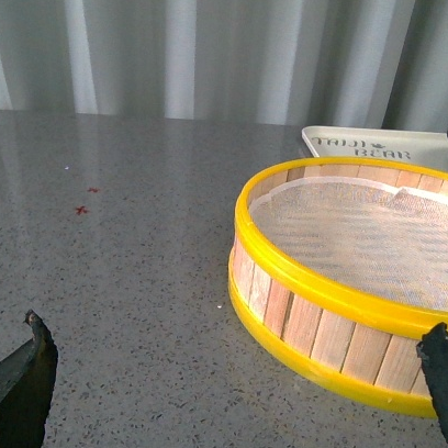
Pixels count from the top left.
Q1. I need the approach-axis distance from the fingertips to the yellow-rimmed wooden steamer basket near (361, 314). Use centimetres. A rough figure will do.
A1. 10

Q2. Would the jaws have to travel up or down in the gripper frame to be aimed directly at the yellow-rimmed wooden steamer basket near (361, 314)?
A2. down

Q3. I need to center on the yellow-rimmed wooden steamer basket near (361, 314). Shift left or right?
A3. right

